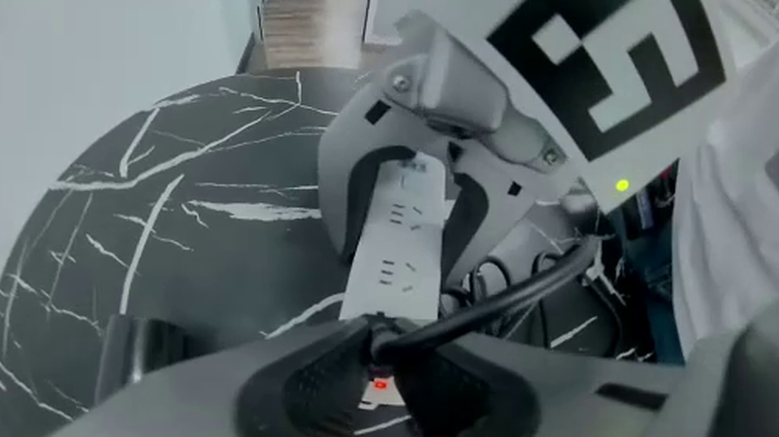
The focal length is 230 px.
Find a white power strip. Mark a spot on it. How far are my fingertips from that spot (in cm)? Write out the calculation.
Where the fingertips would meet: pixel (392, 314), depth ≈ 11.0 cm
White power strip: pixel (398, 230), depth ≈ 14.9 cm
Forward = object depth − fingertip depth = 14.9 − 11.0 = 3.9 cm
Right of the fingertips ≈ 0.6 cm
Down from the fingertips ≈ -3.9 cm
Straight-line distance = √(forward² + right² + down²) = √(3.9² + 0.6² + (-3.9)²) = 5.5 cm
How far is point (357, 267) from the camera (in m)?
0.133
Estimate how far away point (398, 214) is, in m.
0.155
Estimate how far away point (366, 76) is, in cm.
28.8
